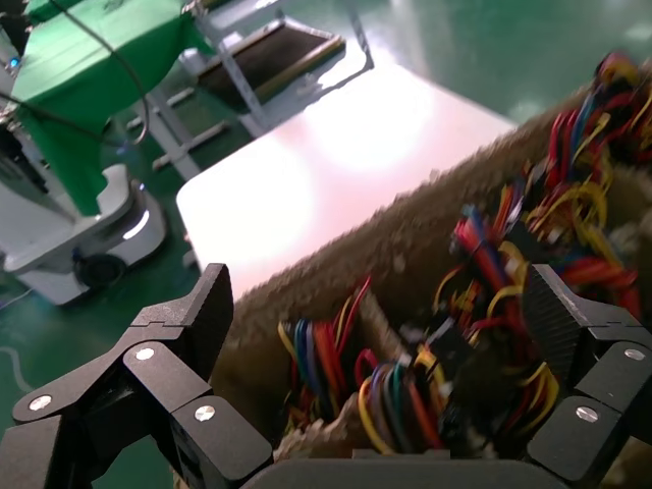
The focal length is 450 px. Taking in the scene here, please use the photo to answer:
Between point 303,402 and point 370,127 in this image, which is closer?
point 303,402

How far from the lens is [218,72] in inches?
79.94

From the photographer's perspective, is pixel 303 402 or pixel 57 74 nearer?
pixel 303 402

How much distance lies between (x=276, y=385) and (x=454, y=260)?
0.16 metres

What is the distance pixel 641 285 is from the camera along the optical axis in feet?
0.86

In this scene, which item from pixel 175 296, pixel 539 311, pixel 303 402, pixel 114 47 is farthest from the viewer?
pixel 175 296

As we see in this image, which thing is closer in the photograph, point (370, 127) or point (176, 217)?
point (370, 127)

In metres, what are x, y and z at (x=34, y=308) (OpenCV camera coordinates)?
(-1.342, 0.294, 2.095)

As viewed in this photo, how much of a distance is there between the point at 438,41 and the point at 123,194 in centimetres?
171.9

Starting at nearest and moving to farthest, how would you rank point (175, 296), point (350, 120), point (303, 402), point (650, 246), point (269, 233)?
point (650, 246), point (303, 402), point (269, 233), point (350, 120), point (175, 296)

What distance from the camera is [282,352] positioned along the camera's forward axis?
312 millimetres

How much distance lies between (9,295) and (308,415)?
2.44 meters

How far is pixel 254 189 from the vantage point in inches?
35.34

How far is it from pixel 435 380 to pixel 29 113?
144.1cm

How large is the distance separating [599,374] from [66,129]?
1548mm

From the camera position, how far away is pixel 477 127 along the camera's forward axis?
2.397ft

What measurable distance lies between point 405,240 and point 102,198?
186.6 cm

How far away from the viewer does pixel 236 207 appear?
0.88m

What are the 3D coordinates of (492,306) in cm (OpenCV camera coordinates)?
(8.3, 3.1, 21.6)

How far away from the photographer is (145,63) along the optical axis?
1277 millimetres

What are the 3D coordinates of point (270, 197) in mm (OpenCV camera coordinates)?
(-105, -90, 860)

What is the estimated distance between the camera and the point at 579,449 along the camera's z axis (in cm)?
6.8

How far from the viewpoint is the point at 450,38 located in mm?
2277
